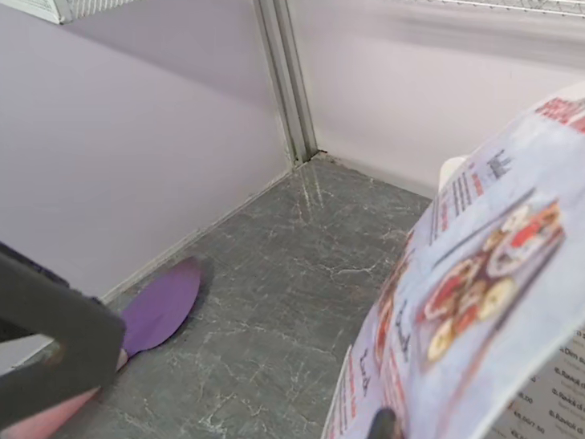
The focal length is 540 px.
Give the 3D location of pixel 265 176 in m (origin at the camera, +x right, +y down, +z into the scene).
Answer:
(-0.031, -0.059, 0.763)

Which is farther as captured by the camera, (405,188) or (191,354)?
(405,188)

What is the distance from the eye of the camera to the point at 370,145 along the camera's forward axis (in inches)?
27.16

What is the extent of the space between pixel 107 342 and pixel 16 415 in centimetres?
2.2

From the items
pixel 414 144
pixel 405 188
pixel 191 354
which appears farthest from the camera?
pixel 405 188

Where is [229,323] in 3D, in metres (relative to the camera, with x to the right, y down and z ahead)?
(-0.054, 0.088, 0.557)

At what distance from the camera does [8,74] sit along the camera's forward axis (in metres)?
0.548

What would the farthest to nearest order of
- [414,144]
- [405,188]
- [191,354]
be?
[405,188]
[414,144]
[191,354]

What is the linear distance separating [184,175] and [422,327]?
2.004ft

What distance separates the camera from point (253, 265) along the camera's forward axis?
2.017 ft

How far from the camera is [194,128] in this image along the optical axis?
679 mm

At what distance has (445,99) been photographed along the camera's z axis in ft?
1.842

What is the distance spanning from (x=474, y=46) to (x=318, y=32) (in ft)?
0.764

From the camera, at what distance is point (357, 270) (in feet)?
1.863

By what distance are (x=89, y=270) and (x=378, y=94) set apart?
1.204 ft

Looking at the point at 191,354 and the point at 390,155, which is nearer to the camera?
the point at 191,354

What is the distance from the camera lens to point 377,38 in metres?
0.602

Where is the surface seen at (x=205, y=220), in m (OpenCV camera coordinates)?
(-0.102, -0.005, 0.721)

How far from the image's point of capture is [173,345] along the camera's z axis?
554 mm

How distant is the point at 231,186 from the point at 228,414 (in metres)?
0.317

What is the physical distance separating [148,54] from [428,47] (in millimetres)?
311

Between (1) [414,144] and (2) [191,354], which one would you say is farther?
(1) [414,144]

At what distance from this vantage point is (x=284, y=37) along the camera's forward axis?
2.326ft
